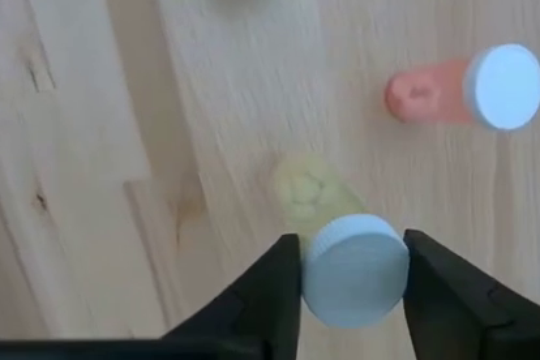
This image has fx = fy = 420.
To centre the reddish bottle near column 421, row 94 in a zoomed-in view, which direction should the view window pan, right or left?

right

Switching sharp focus from the reddish bottle near column 421, row 94 to the white cap near column 355, row 268, should the focus distance move nearer or farther?

nearer

